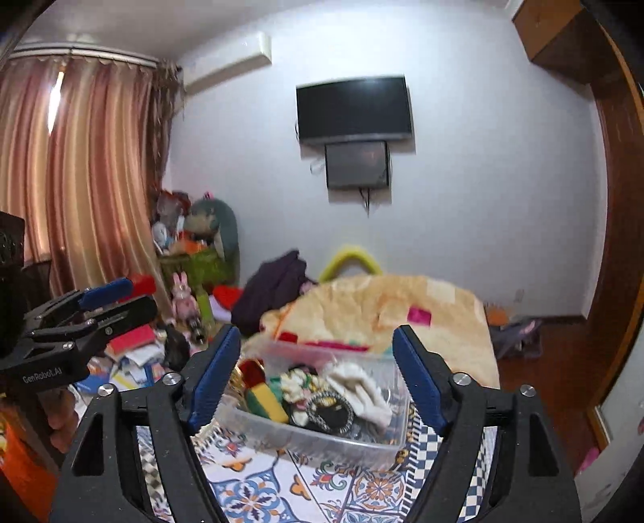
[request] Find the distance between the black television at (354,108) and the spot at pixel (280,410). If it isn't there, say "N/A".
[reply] 1.58 m.
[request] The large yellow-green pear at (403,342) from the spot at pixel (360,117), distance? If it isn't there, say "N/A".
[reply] N/A
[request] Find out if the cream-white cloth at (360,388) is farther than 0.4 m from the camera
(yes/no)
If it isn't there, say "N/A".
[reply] No.
